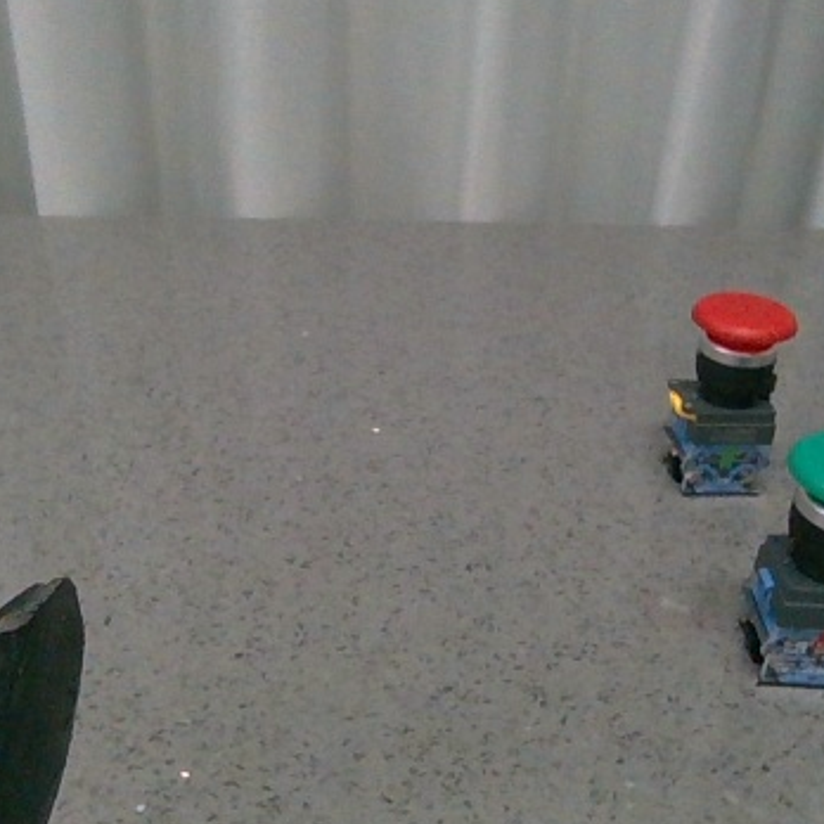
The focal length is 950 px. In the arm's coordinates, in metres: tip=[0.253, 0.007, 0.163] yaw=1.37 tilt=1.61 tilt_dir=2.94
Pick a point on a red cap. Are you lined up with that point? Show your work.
Red cap: pixel (744, 323)
Where the gripper would land, going straight down: below the picture
Error right in the picture ≈ 0.136 m
Error up in the picture ≈ 0.245 m
Picture right, in the arm's axes = (cos(yaw), sin(yaw)) = (cos(1.37), sin(1.37)) = (0.199, 0.980)
Picture up, in the arm's axes = (-sin(yaw), cos(yaw)) = (-0.980, 0.199)
Move = error right · picture right + error up · picture up = 0.136 · (0.199, 0.980) + 0.245 · (-0.980, 0.199) = (-0.213, 0.182) m
Goal = tip + move = (0.253, 0.007) + (-0.213, 0.182) = (0.040, 0.189) m
Distance to move = √((-0.213)² + 0.182²) = 0.280 m
Lined up (within 0.02 m)? 0.280 ≥ 0.02, so no
